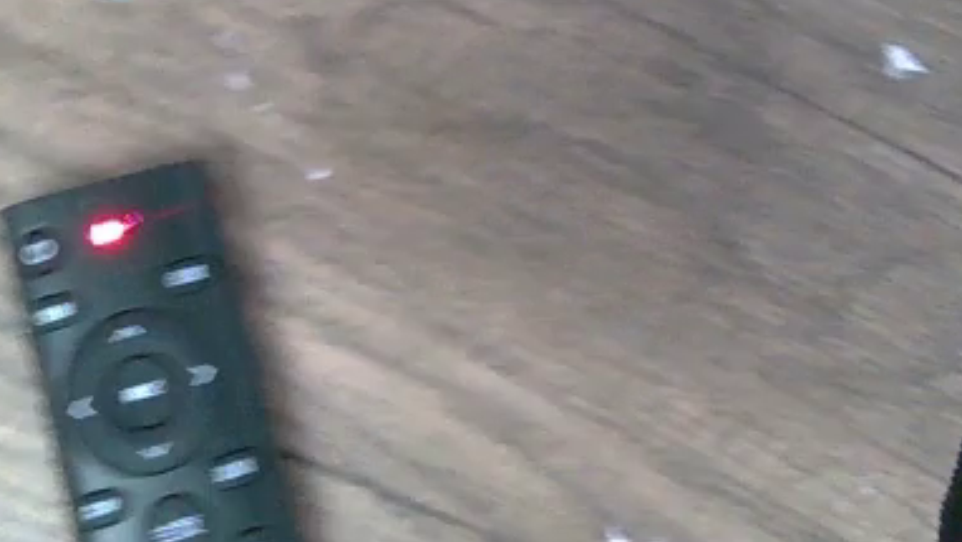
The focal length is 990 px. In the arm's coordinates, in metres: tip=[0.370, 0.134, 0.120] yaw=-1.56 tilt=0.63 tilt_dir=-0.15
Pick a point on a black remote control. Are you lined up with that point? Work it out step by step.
Black remote control: at (127, 283)
Going straight down, the gripper lands at: (415, 411)
Offset right in the picture ≈ -0.055 m
Offset up in the picture ≈ 0.025 m
Picture right, in the arm's axes = (cos(yaw), sin(yaw)) = (cos(-1.56), sin(-1.56)) = (0.011, -1.000)
Picture up, in the arm's axes = (-sin(yaw), cos(yaw)) = (1.000, 0.011)
Move = offset right × picture right + offset up × picture up = -0.055 × (0.011, -1.000) + 0.025 × (1.000, 0.011) = (0.024, 0.055) m
Target = tip + move = (0.370, 0.134) + (0.024, 0.055) = (0.394, 0.189) m
Distance to move = √(0.024² + 0.055²) = 0.060 m
Lined up (within 0.02 m)? 0.060 ≥ 0.02, so no
